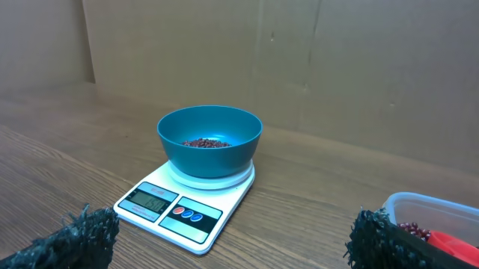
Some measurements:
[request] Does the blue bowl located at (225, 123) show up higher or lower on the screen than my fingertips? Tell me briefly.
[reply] In the 2D image, the blue bowl located at (225, 123) appears higher than the fingertips.
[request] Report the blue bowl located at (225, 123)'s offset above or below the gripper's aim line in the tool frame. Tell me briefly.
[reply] It's 0.106 m down.
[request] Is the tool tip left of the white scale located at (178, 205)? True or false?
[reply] False
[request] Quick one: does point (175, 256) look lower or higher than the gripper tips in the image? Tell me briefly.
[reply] In the image, point (175, 256) appears lower than the gripper tips.
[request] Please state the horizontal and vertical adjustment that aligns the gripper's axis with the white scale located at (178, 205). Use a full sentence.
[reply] It's 0.084 m left and 0.160 m down in the gripper's frame.
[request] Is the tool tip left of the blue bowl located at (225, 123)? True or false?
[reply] False
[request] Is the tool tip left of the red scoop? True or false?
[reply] True
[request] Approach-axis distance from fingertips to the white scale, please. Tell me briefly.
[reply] Still 0.193 m.
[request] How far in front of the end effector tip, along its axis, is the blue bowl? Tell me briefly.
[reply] That'd be 0.361 m.
